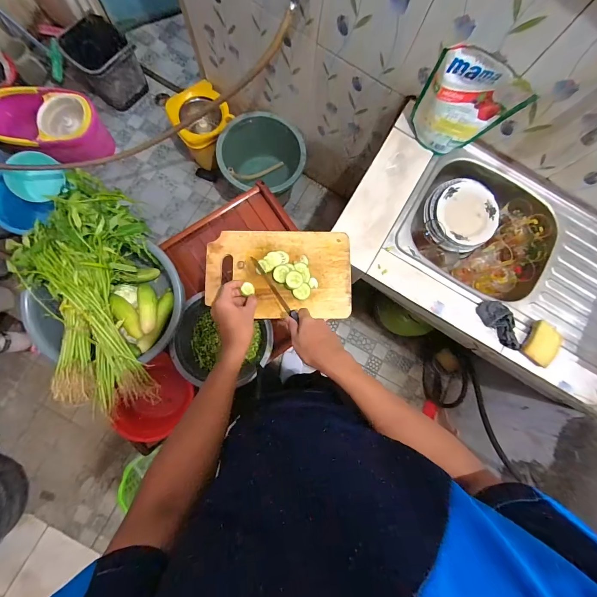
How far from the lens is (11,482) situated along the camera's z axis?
44.82 inches

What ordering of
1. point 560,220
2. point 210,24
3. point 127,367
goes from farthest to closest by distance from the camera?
point 210,24 → point 560,220 → point 127,367

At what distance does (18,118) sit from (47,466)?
1483 millimetres

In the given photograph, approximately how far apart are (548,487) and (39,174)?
1.93 meters

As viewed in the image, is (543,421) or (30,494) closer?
(543,421)

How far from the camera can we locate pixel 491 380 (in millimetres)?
1046

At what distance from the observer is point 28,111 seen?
130.9 cm

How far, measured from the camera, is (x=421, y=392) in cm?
136.6

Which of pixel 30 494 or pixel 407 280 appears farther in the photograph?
pixel 30 494

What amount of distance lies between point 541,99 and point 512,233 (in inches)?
13.06

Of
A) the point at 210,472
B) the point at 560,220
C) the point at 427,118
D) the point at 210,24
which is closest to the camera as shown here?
the point at 210,472

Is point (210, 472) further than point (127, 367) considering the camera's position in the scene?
No

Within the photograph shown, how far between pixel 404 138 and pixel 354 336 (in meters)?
0.84

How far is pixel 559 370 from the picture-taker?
0.75 metres

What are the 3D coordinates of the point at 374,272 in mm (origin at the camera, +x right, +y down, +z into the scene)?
(191, -66, 751)

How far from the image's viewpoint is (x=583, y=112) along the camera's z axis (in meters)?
0.64

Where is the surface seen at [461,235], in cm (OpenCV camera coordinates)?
(45.6, -17.8, 83.4)

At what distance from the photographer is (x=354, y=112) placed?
960mm

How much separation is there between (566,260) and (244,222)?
890 millimetres

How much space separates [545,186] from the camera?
795mm

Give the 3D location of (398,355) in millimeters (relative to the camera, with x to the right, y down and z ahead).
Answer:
(465, 265, 1385)

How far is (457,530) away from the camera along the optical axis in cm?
21.1

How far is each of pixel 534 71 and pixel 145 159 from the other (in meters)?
1.50
